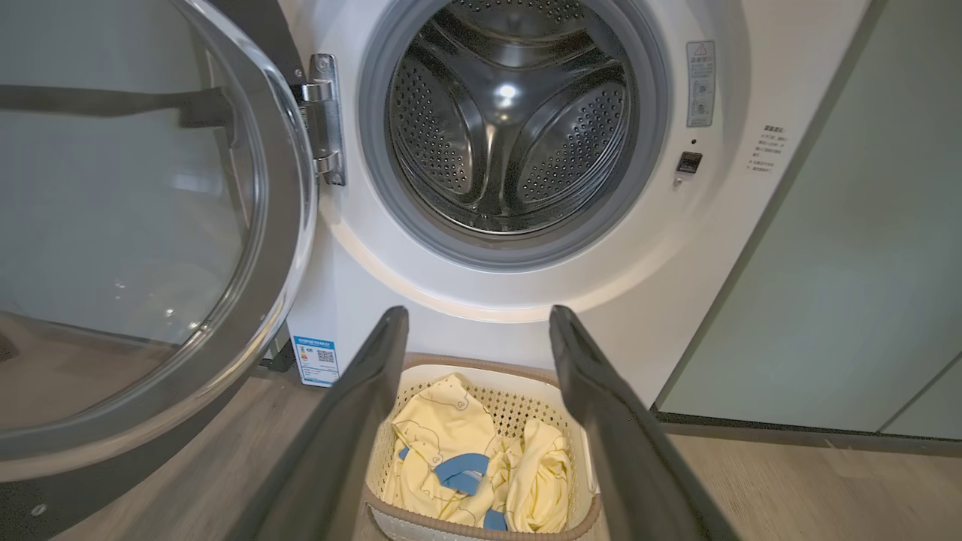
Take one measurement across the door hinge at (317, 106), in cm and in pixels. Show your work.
True size: about 13.6 cm
Opposite edges: (311, 56), (327, 183)
Apparent size = sqrt((327 - 311)^2 + (183 - 56)^2) = 128 px
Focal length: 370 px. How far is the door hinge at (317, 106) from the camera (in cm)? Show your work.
Distance = focal length * true size / apparent size = 370 * 13.6 / 128 = 39.3 cm
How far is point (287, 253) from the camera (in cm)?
29.6
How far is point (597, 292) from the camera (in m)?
0.490
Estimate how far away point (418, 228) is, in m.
0.469
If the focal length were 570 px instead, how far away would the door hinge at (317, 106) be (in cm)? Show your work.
Distance = focal length * true size / apparent size = 570 * 13.6 / 128 = 60.6 cm
